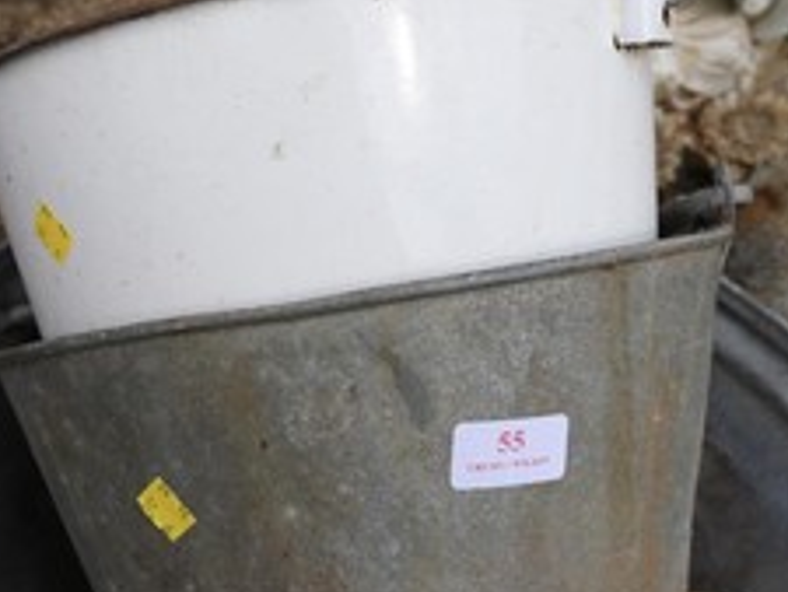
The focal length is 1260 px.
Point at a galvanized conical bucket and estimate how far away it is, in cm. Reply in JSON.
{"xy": [397, 537], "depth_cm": 46.3}
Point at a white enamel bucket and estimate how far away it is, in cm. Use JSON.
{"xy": [327, 131], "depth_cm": 44.6}
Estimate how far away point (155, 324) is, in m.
0.454
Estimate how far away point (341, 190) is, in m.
0.449
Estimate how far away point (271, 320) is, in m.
0.444
